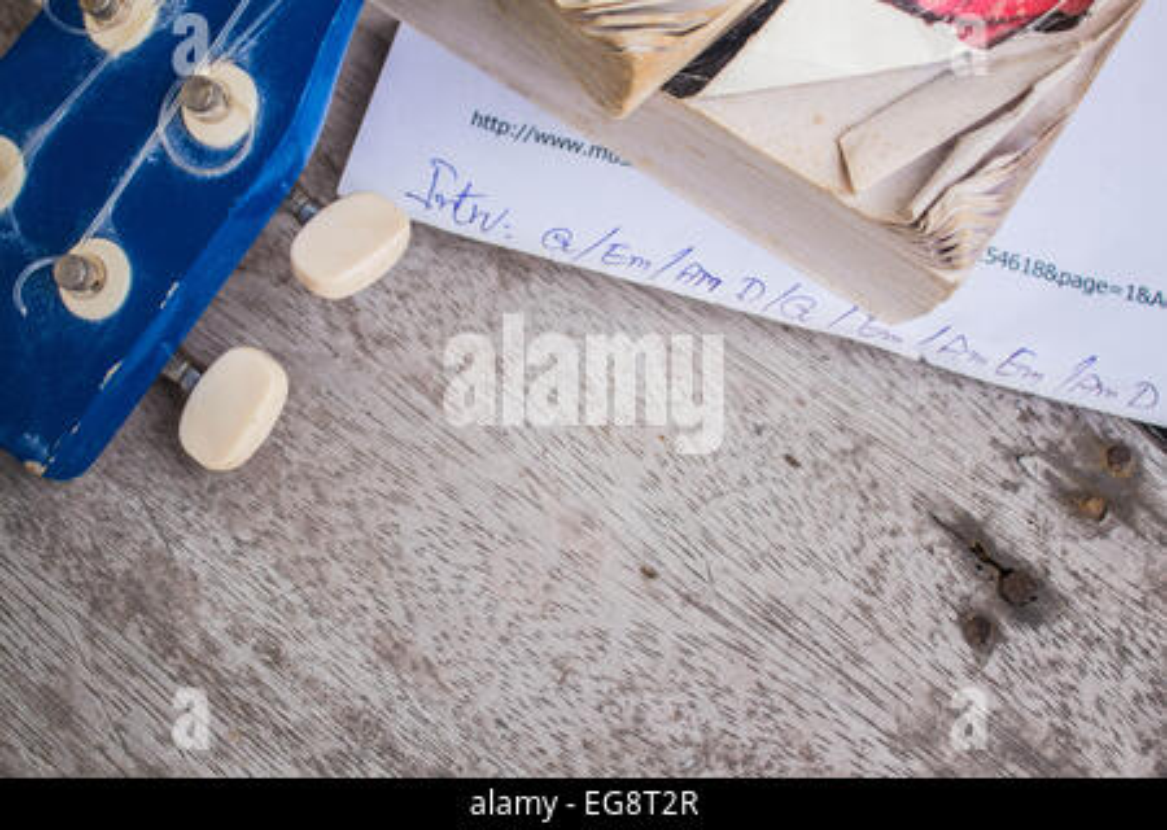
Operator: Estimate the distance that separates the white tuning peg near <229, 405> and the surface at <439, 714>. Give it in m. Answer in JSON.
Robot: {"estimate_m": 0.061}
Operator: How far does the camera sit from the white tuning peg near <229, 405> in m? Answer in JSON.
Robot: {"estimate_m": 0.258}
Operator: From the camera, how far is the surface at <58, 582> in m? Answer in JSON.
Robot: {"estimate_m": 0.269}
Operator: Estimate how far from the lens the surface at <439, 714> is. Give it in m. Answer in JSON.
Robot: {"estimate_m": 0.267}
